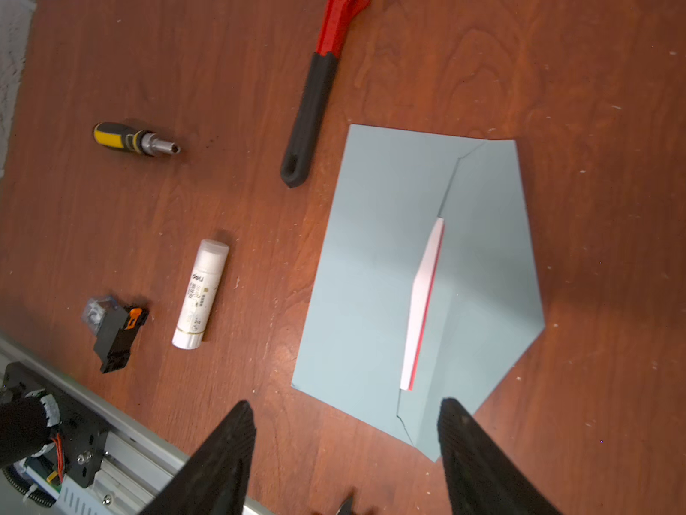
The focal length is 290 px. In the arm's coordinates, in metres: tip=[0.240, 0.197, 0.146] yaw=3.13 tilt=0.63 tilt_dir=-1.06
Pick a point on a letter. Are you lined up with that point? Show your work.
Letter: pixel (423, 302)
Spot straight below the gripper: (403, 332)
Gap right in the image: about 0.016 m
Gap up in the image: about 0.022 m
Image right, in the arm's axes = (cos(yaw), sin(yaw)) = (cos(3.13), sin(3.13)) = (-1.000, 0.012)
Image up, in the arm's axes = (-sin(yaw), cos(yaw)) = (-0.012, -1.000)
Move = gap right * image right + gap up * image up = 0.016 * (-1.000, 0.012) + 0.022 * (-0.012, -1.000) = (-0.016, -0.022) m
Target = tip + move = (0.240, 0.197) + (-0.016, -0.022) = (0.224, 0.175) m
Distance to move = sqrt((-0.016)^2 + (-0.022)^2) = 0.027 m
Lined up (within 0.02 m)? 0.027 >= 0.02, so no
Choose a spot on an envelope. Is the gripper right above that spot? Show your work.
Envelope: pixel (374, 267)
Spot straight below the gripper: (403, 332)
Gap right in the image: about -0.023 m
Gap up in the image: about 0.048 m
Image right, in the arm's axes = (cos(yaw), sin(yaw)) = (cos(3.13), sin(3.13)) = (-1.000, 0.012)
Image up, in the arm's axes = (-sin(yaw), cos(yaw)) = (-0.012, -1.000)
Move = gap right * image right + gap up * image up = -0.023 * (-1.000, 0.012) + 0.048 * (-0.012, -1.000) = (0.022, -0.048) m
Target = tip + move = (0.240, 0.197) + (0.022, -0.048) = (0.262, 0.149) m
Distance to move = sqrt(0.022^2 + (-0.048)^2) = 0.053 m
Lined up (within 0.02 m)? 0.053 >= 0.02, so no
